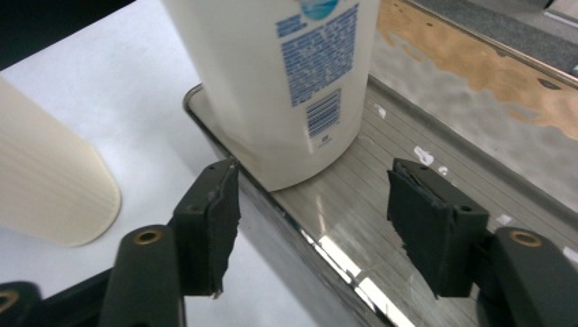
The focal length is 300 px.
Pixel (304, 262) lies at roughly 0.184 m from the camera.
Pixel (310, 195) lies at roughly 0.208 m from the camera.
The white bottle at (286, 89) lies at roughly 0.130 m from the camera.
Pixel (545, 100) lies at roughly 0.161 m from the camera.
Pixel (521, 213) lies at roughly 0.190 m from the camera.
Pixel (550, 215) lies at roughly 0.187 m from the camera.
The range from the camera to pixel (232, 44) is 0.108 m.
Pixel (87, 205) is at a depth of 0.192 m.
